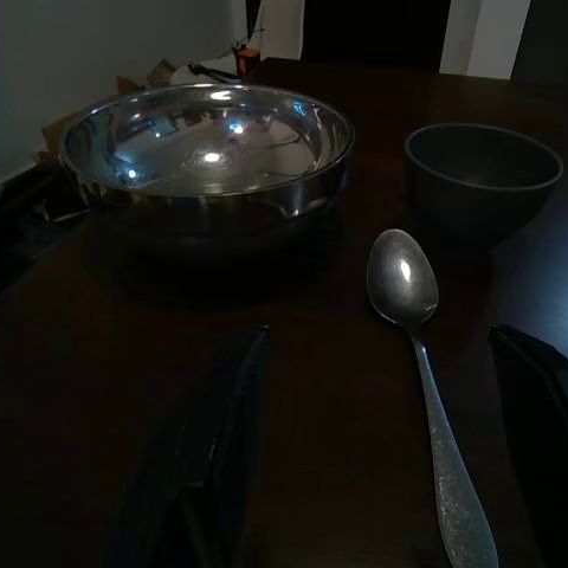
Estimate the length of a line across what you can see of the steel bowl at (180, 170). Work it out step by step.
Actual size ≈ 14.0 cm
Opposite edges: (70, 170), (346, 170)
Size in pixels = 346 − 70 = 276 px
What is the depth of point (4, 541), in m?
0.16
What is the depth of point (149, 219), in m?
0.23
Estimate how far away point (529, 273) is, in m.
0.29
